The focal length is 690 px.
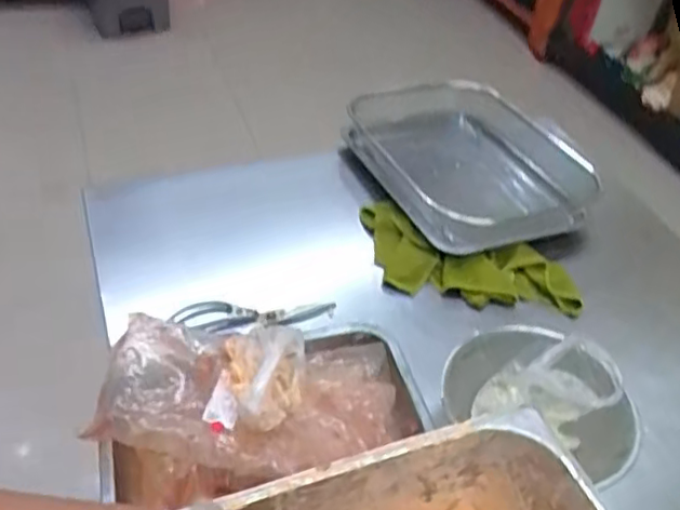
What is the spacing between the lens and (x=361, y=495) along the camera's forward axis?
21.96 inches

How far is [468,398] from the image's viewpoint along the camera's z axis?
741mm

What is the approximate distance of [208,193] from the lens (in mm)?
1007

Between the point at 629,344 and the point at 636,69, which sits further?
the point at 636,69

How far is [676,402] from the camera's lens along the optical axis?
79.1cm

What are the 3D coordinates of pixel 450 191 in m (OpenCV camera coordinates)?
(0.167, -0.096, 1.038)

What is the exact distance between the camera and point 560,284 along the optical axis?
0.88 meters

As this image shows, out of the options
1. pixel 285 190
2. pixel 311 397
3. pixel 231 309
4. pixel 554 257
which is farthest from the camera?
pixel 285 190

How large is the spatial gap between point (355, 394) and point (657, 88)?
2.17m

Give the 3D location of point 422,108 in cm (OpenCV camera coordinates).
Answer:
(13.2, -23.5, 109.9)

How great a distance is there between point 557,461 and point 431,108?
0.68m

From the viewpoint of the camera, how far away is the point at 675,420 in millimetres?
769

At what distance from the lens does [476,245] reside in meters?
0.90

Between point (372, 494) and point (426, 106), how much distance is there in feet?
2.32

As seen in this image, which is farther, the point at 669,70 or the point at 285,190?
the point at 669,70

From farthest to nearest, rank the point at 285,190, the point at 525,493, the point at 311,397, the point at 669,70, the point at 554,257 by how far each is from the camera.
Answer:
the point at 669,70 → the point at 285,190 → the point at 554,257 → the point at 311,397 → the point at 525,493

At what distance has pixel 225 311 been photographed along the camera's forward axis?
811 millimetres

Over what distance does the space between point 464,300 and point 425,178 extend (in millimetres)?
262

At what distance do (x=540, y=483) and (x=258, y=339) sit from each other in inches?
11.34

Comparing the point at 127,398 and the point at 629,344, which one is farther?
the point at 629,344

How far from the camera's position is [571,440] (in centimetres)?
70.1

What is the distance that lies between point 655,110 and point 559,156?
63.28 inches

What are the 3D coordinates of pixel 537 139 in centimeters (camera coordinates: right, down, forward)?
(30.6, -17.8, 106.1)
